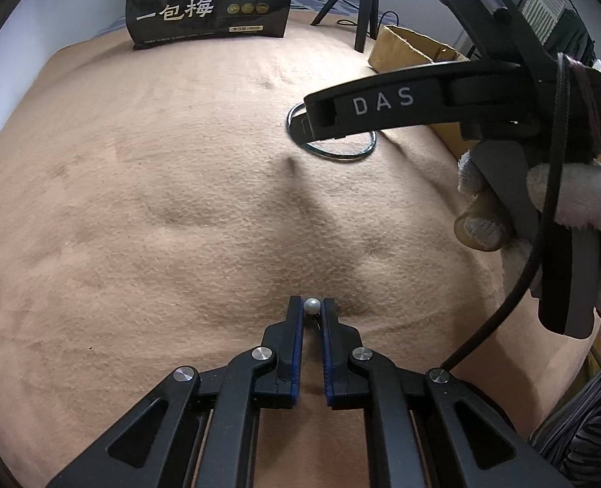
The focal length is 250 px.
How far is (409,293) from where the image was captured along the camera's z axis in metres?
0.13

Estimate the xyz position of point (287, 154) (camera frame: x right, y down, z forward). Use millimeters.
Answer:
(-9, -59, 158)

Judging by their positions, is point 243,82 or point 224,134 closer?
point 224,134

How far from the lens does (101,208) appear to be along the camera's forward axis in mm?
120

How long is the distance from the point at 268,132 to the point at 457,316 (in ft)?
0.58

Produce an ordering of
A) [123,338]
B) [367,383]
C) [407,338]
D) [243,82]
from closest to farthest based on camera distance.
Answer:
[367,383], [123,338], [407,338], [243,82]

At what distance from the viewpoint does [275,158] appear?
0.15 meters

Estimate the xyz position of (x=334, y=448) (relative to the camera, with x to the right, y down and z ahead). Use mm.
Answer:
(15, 100, 91)

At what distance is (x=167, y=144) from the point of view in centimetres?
14.8

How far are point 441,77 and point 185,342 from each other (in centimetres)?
14.5

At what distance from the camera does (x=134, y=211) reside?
124 millimetres

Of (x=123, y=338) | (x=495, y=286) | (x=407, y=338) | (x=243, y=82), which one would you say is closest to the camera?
(x=123, y=338)

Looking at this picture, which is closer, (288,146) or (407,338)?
(407,338)

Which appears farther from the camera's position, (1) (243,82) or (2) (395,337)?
(1) (243,82)

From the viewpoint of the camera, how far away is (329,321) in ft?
0.32

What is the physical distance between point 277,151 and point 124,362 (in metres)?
0.15

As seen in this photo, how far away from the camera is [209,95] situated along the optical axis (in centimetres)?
17.7

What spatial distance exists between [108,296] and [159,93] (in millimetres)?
182

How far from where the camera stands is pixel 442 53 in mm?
246

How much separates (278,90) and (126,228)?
0.17 meters

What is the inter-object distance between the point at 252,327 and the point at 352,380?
0.06 meters

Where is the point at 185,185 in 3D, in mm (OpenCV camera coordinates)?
(-69, -35, 136)

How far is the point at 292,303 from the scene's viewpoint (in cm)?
11.0
